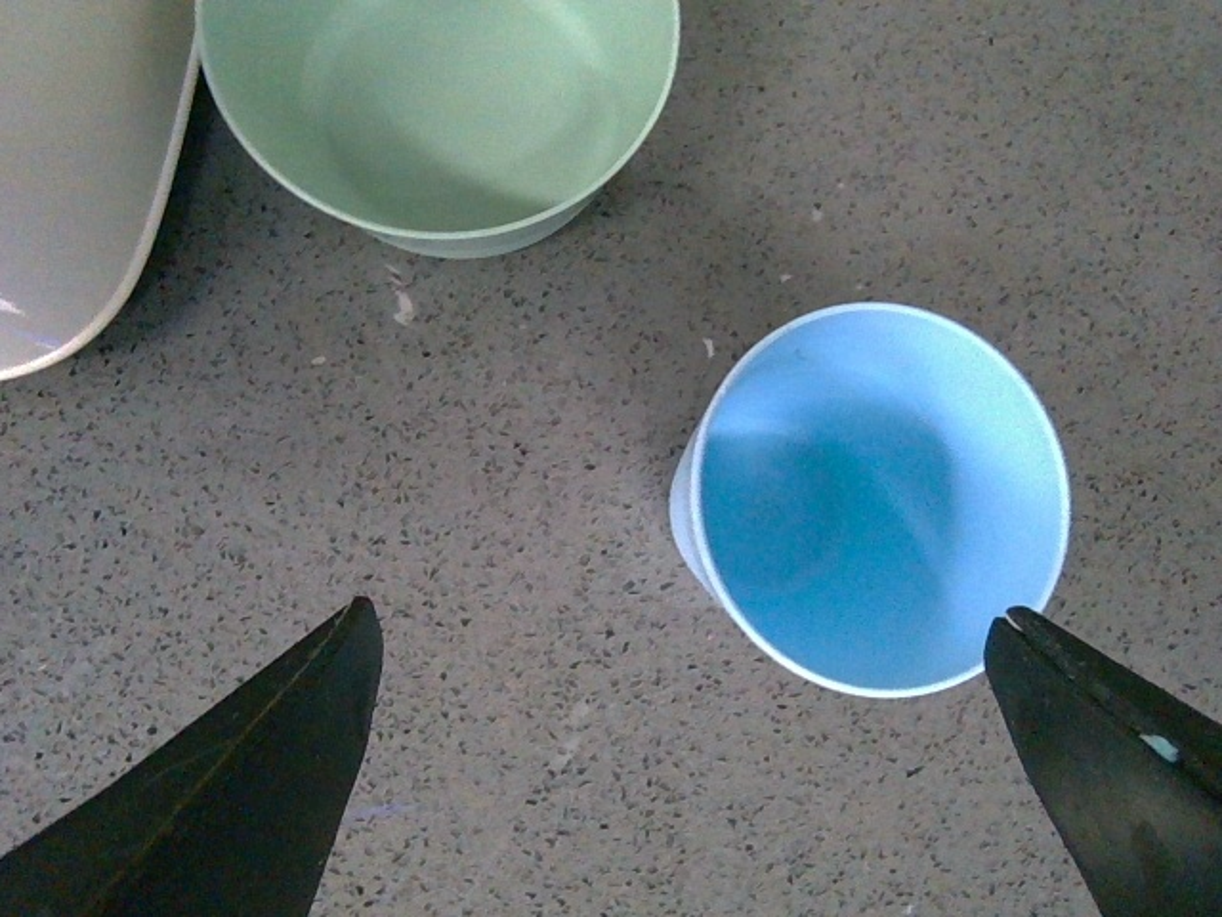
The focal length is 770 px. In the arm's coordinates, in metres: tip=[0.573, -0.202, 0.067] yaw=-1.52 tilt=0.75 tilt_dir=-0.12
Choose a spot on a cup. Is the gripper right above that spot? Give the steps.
Cup: at (927, 545)
Going straight down, the gripper lands at: (567, 632)
Gap right in the image ≈ 0.079 m
Gap up in the image ≈ 0.022 m
Image right, in the arm's axes = (cos(yaw), sin(yaw)) = (cos(-1.52), sin(-1.52)) = (0.051, -0.999)
Image up, in the arm's axes = (-sin(yaw), cos(yaw)) = (0.999, 0.051)
Move = gap right × image right + gap up × image up = 0.079 × (0.051, -0.999) + 0.022 × (0.999, 0.051) = (0.026, -0.078) m
Goal = tip + move = (0.573, -0.202) + (0.026, -0.078) = (0.599, -0.280) m
Length of the move = √(0.026² + (-0.078)²) = 0.082 m
Lined up (within 0.02 m)? 0.082 ≥ 0.02, so no
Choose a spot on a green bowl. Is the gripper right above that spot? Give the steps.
Green bowl: at (455, 128)
Going straight down, the gripper lands at: (567, 632)
Gap right in the image ≈ -0.040 m
Gap up in the image ≈ 0.146 m
Image right, in the arm's axes = (cos(yaw), sin(yaw)) = (cos(-1.52), sin(-1.52)) = (0.051, -0.999)
Image up, in the arm's axes = (-sin(yaw), cos(yaw)) = (0.999, 0.051)
Move = gap right × image right + gap up × image up = -0.040 × (0.051, -0.999) + 0.146 × (0.999, 0.051) = (0.144, 0.047) m
Goal = tip + move = (0.573, -0.202) + (0.144, 0.047) = (0.717, -0.155) m
Length of the move = √(0.144² + 0.047²) = 0.151 m
Lined up (within 0.02 m)? 0.151 ≥ 0.02, so no
